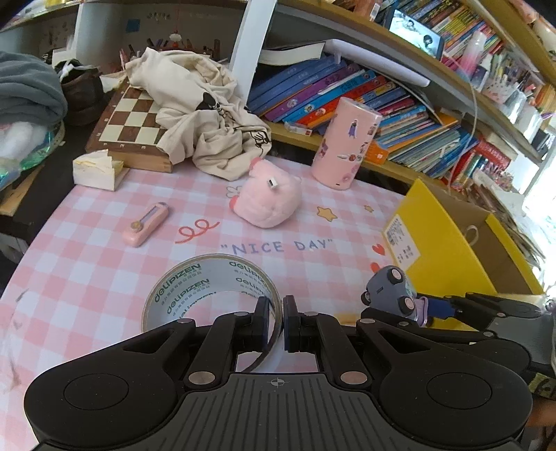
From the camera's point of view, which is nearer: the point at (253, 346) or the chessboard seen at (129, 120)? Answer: The point at (253, 346).
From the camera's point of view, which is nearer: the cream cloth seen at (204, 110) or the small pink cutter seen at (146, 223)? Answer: The small pink cutter.
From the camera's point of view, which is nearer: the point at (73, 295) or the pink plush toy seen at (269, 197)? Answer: The point at (73, 295).
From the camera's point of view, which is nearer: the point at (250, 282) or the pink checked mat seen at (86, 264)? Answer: The point at (250, 282).
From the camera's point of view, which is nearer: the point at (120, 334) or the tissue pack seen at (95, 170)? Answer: The point at (120, 334).
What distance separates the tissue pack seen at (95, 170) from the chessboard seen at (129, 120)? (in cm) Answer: 10.1 centimetres.
